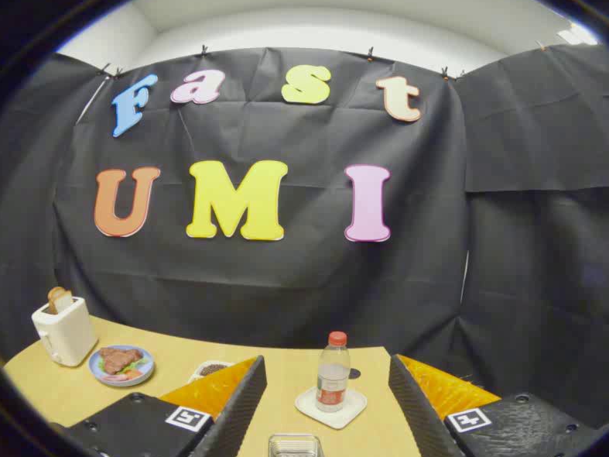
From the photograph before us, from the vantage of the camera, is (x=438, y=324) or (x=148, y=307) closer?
(x=148, y=307)

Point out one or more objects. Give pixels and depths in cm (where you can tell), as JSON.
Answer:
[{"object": "table", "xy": [369, 449]}, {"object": "toaster", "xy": [63, 329]}, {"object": "coaster", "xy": [341, 417], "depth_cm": 33.7}]

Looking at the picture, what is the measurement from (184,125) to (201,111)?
8.6cm

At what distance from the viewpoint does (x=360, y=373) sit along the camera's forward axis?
0.52 m

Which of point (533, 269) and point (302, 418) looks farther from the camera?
point (533, 269)

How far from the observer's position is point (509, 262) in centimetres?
65.6

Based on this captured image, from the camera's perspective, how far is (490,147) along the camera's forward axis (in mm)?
749

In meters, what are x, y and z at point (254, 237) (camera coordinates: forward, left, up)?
(0.817, 0.167, -0.032)

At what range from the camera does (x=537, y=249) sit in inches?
21.70

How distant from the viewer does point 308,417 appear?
34.9cm

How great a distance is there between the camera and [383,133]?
34.64 inches

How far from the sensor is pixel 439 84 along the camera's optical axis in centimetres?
91.8

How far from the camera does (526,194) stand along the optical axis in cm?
60.8

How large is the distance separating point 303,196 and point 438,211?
0.52m

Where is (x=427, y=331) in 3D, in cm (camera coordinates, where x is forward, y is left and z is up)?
(84.4, -49.4, -48.1)

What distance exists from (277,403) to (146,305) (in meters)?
0.67

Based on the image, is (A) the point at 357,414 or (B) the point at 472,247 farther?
(B) the point at 472,247

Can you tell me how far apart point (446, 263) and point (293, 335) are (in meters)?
0.67
